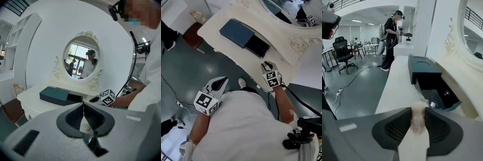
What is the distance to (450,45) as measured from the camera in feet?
1.170

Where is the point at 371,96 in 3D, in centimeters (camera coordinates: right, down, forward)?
(-65.2, 33.4, 131.4)

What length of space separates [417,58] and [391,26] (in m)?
1.578

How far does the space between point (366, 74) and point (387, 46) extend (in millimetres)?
1070

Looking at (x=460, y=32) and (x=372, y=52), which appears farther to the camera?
(x=372, y=52)

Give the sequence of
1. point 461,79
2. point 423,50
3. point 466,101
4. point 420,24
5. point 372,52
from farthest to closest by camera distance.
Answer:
point 372,52 > point 423,50 > point 420,24 > point 461,79 > point 466,101

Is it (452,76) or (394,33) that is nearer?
(452,76)

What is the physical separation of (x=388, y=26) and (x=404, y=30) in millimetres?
458

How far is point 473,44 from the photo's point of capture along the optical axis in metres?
0.191

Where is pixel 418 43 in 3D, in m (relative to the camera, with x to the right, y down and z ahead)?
(0.280, -0.701, 1.070)

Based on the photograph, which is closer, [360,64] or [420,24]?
[420,24]

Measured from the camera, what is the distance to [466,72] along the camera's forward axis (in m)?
0.235

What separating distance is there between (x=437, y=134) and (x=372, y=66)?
263.9cm

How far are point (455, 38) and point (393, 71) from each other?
49.7 cm

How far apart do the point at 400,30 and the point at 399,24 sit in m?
1.741

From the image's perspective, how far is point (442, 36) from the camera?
0.480 m

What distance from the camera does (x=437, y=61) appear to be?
37.7 centimetres

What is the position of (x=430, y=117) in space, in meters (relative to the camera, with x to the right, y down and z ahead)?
(0.038, 0.054, 0.080)

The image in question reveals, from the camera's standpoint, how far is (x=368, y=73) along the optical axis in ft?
6.516

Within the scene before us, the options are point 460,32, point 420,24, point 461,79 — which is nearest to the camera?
point 461,79

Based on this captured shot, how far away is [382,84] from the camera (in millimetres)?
1615

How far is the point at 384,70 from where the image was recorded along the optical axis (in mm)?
2109

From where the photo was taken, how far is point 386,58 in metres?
1.848
